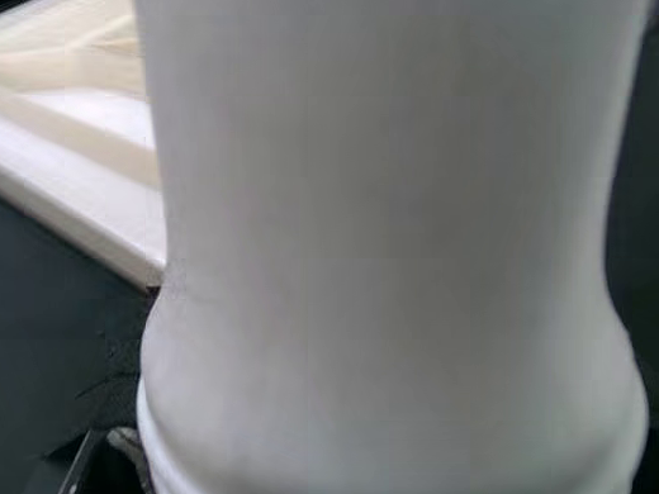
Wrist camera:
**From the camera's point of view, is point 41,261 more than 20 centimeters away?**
Yes

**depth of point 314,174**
Around 4.9 centimeters

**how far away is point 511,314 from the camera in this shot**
Around 5.2 centimeters

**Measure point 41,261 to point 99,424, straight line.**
Around 21.5 centimeters

